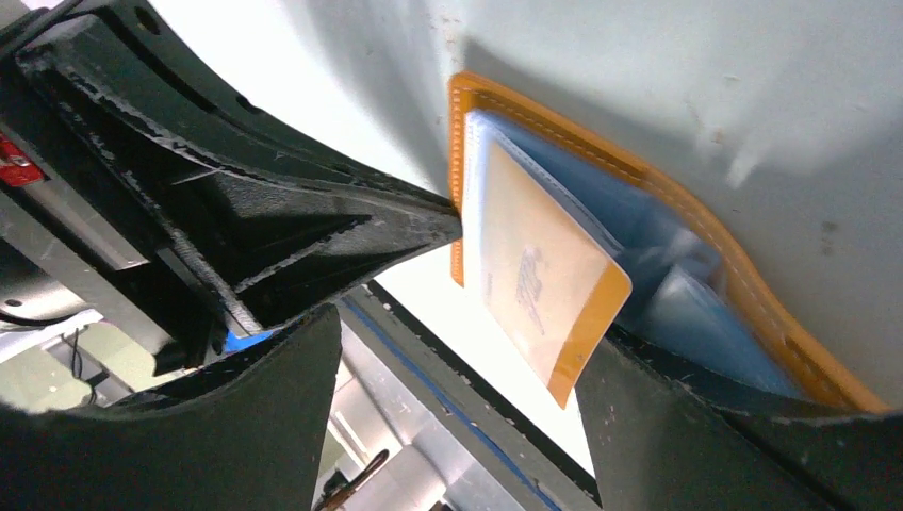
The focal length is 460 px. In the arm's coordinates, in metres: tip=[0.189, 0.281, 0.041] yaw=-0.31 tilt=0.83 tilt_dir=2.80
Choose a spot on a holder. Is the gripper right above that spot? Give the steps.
Holder: at (458, 138)
Where the gripper would land: (493, 279)
Offset right in the image ≈ -0.025 m
Offset up in the image ≈ 0.041 m
Image right, in the arm's axes = (cos(yaw), sin(yaw)) = (cos(-0.31), sin(-0.31)) = (0.952, -0.305)
Image up, in the arm's axes = (-sin(yaw), cos(yaw)) = (0.305, 0.952)
Move = offset right × image right + offset up × image up = -0.025 × (0.952, -0.305) + 0.041 × (0.305, 0.952) = (-0.011, 0.047) m
New position = tip + move = (0.189, 0.281) + (-0.011, 0.047) = (0.178, 0.328) m
Distance to move = √((-0.011)² + 0.047²) = 0.048 m
Lined up (within 0.02 m)? 0.048 ≥ 0.02, so no
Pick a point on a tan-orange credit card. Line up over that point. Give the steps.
Tan-orange credit card: at (549, 282)
Where the gripper would land: (493, 279)
Offset right in the image ≈ 0.023 m
Offset up in the image ≈ 0.023 m
Image right, in the arm's axes = (cos(yaw), sin(yaw)) = (cos(-0.31), sin(-0.31)) = (0.952, -0.305)
Image up, in the arm's axes = (-sin(yaw), cos(yaw)) = (0.305, 0.952)
Move = offset right × image right + offset up × image up = 0.023 × (0.952, -0.305) + 0.023 × (0.305, 0.952) = (0.029, 0.015) m
New position = tip + move = (0.189, 0.281) + (0.029, 0.015) = (0.218, 0.296) m
Distance to move = √(0.029² + 0.015²) = 0.033 m
Lined up to begin with (within 0.02 m)? 0.033 ≥ 0.02, so no
